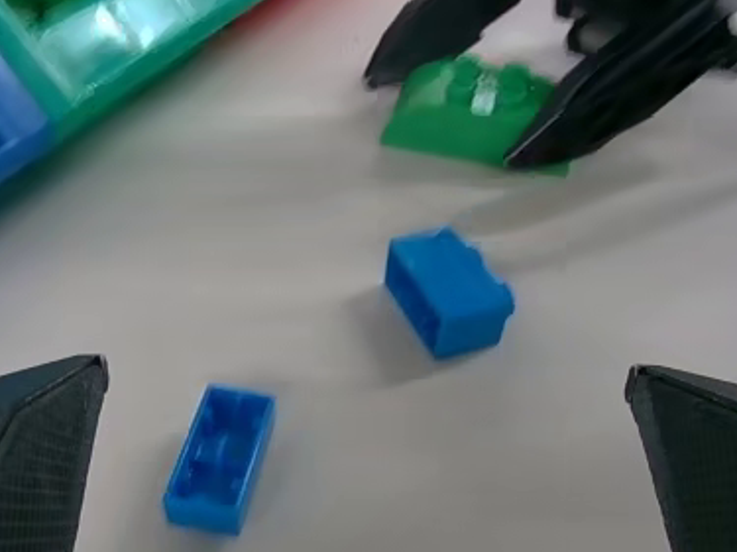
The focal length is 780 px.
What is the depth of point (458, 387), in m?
0.190
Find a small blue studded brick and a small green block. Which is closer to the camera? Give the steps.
Small blue studded brick: pixel (456, 305), depth: about 19.4 cm
Small green block: pixel (464, 109), depth: about 25.4 cm
Comparison: 19.4 < 25.4
Closer: small blue studded brick
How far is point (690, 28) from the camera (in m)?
0.236
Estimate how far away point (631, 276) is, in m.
0.216
